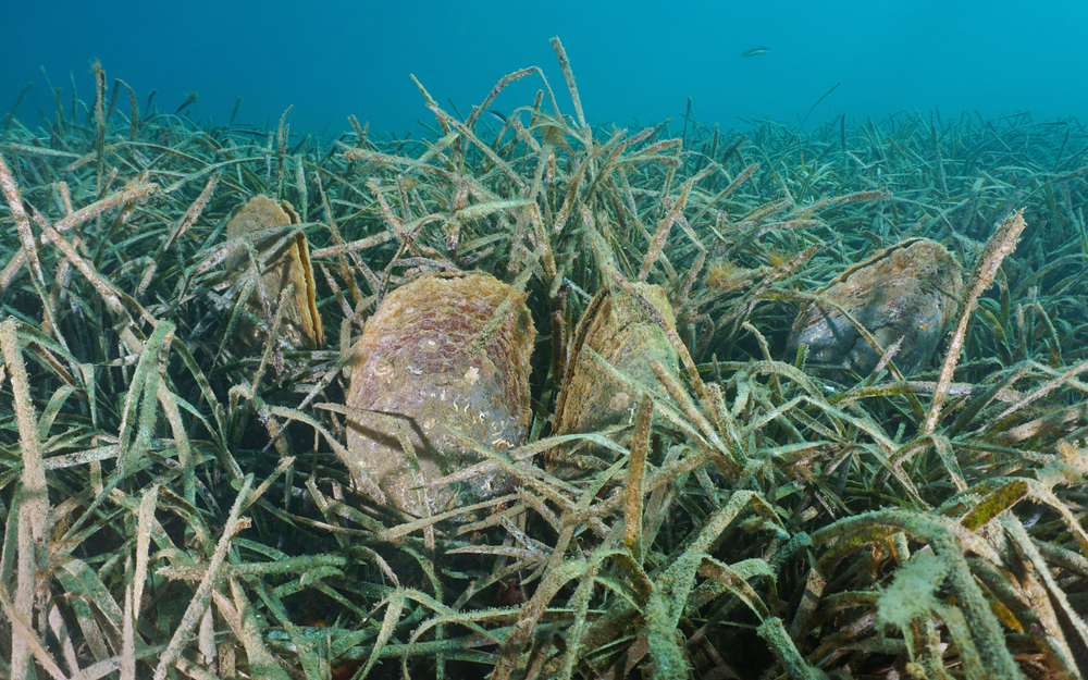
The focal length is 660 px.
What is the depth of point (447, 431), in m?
0.570
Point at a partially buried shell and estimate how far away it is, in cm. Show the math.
Position in the image: (439, 387)
Edges: (395, 505), (480, 274)
Apparent span = √((480 - 395)² + (505 - 274)²) = 246 px
Real span ≈ 22.0 cm
Distance from the camera = focal length × real span / apparent span = 660 × 22.0 / 246 = 59.0 cm
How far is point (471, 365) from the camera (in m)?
0.587
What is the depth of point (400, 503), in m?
0.564
